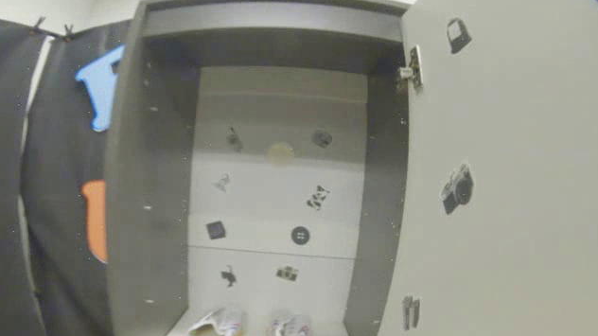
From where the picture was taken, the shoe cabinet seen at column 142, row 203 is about 386 millimetres away.
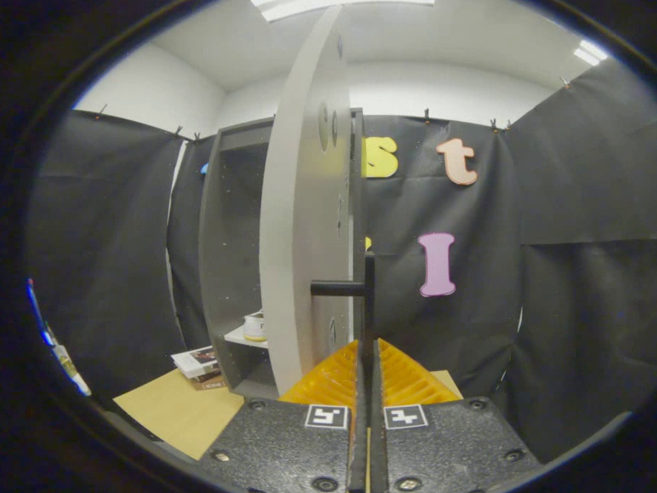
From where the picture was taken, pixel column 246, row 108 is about 1375 millimetres away.
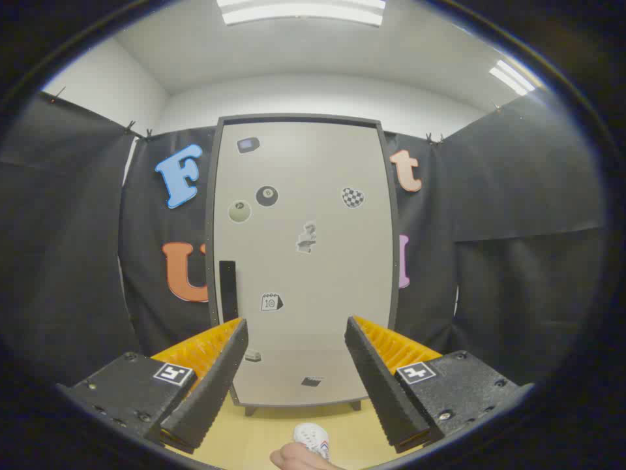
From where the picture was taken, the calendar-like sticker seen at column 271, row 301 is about 385 millimetres away.
